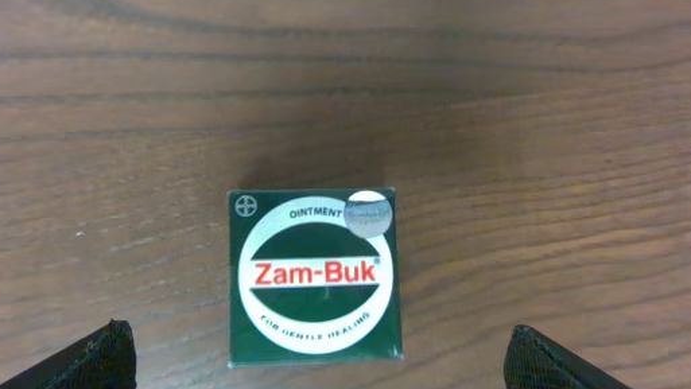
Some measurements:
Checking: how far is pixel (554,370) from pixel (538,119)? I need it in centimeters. approximately 15.0 centimeters
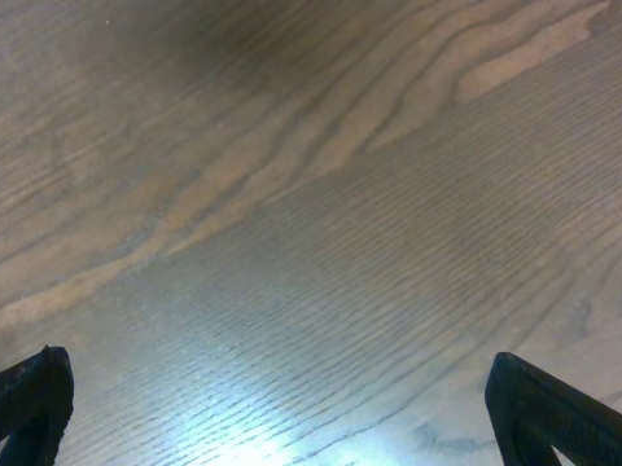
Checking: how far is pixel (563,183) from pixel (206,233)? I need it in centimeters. approximately 24.4 centimeters
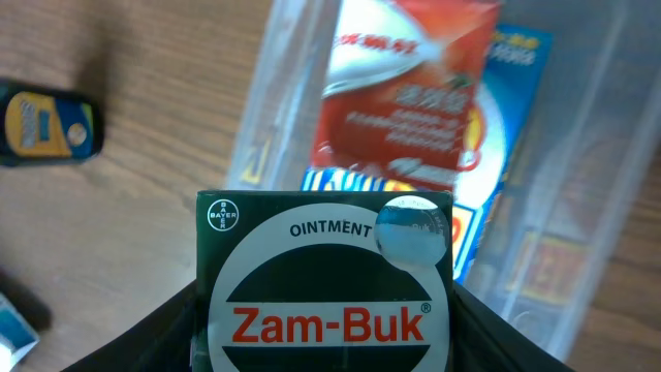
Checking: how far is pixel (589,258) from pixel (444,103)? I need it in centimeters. approximately 14.7 centimeters
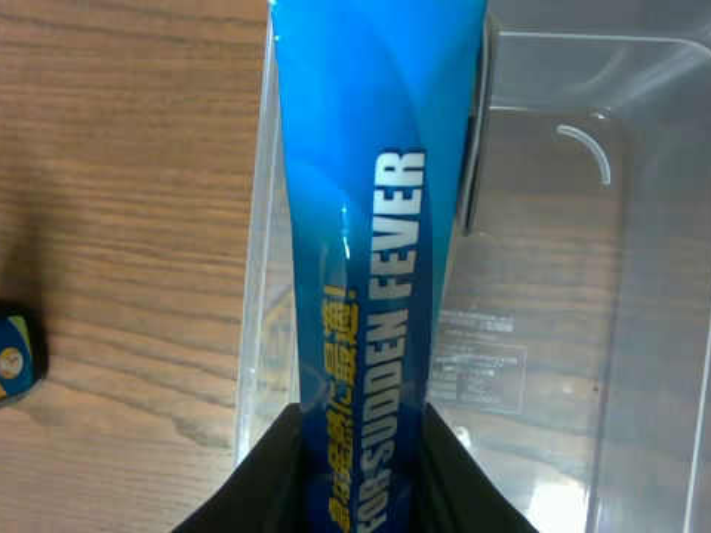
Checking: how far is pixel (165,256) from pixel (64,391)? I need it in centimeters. approximately 8.9 centimeters
